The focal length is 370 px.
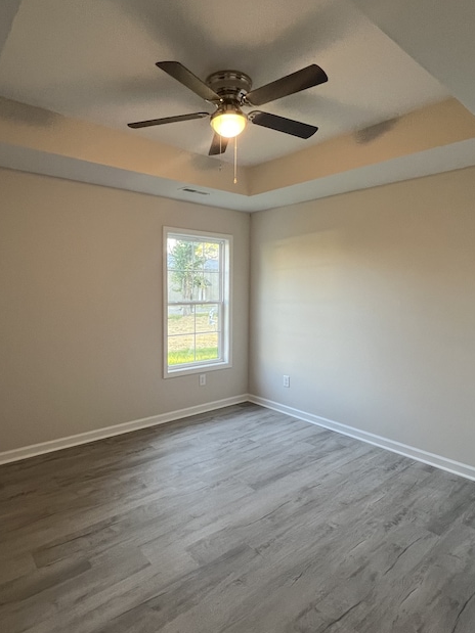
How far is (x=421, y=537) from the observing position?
229cm

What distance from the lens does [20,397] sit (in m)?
3.09

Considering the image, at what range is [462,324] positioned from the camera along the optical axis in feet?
10.0

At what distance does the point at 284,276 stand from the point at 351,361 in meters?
1.24

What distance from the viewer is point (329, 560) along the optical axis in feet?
6.75

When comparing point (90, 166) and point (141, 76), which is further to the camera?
point (90, 166)

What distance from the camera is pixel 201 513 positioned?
241cm

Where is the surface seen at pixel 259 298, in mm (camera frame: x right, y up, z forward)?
(259, 236, 4676)

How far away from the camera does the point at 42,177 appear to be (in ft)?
10.1

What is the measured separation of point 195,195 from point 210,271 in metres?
0.98

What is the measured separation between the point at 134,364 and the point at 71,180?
184 cm

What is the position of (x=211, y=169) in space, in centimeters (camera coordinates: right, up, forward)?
(-26, 142, 353)

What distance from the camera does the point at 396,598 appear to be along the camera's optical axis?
184 cm

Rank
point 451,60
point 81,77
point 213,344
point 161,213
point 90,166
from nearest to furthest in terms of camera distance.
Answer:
point 451,60 → point 81,77 → point 90,166 → point 161,213 → point 213,344

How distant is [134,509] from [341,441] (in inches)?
82.2

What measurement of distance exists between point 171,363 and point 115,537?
2.14 m

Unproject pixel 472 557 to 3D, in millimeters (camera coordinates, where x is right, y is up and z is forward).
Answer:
(1288, -1332, 2139)

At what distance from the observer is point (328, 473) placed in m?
3.01

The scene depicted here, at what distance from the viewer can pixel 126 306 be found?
3654 millimetres

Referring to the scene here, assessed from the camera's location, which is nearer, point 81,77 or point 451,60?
point 451,60

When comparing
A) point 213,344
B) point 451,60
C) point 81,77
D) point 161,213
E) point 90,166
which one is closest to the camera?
point 451,60

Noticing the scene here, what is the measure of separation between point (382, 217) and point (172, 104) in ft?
6.85

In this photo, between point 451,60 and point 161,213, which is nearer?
point 451,60
